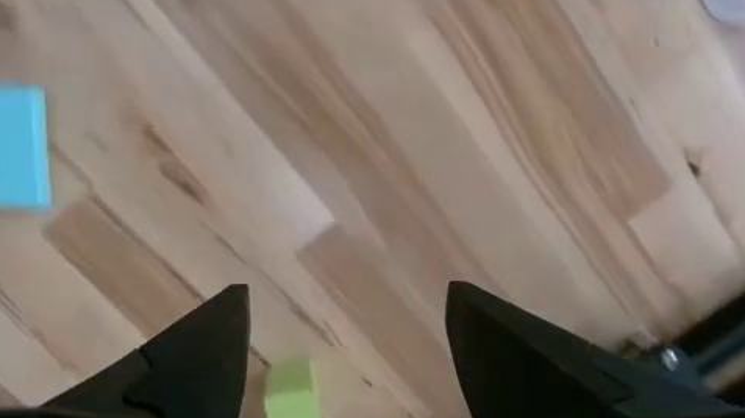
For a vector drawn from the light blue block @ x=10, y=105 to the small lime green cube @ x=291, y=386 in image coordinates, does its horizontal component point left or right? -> right
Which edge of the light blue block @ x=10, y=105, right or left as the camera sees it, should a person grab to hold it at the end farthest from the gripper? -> left
